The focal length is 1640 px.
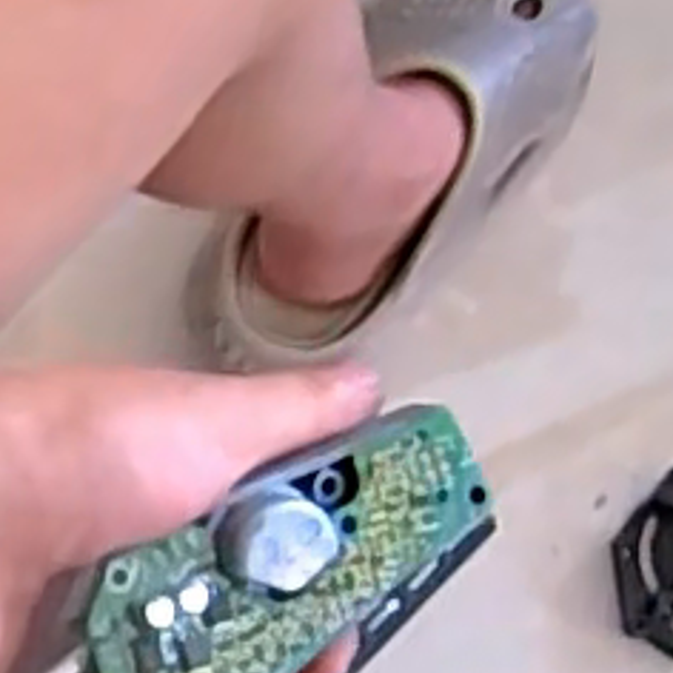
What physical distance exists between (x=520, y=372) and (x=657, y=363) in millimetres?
78

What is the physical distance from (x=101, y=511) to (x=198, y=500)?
0.025 metres

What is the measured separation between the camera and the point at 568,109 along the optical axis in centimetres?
87.6

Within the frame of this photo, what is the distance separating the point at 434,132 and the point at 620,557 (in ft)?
0.804

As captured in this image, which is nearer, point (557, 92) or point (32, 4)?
point (32, 4)

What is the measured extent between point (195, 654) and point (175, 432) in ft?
0.147

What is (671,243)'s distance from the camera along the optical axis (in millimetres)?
904

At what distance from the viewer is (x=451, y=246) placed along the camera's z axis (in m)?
0.847

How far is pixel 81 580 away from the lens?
0.330 m

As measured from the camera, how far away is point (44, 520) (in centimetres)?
31.6

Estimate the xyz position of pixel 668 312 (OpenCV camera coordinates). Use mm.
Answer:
(179, -14, 895)

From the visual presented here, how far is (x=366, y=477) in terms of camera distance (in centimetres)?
36.0

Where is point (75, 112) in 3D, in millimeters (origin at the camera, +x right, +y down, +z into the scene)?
(-56, -48, 344)

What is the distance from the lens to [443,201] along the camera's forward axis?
2.641ft

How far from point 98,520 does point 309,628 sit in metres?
0.055

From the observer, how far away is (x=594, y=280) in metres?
0.890

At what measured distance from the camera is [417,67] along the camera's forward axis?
31.39 inches

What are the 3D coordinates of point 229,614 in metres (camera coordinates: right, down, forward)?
(-0.022, 0.057, 0.337)

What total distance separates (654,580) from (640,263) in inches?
6.77
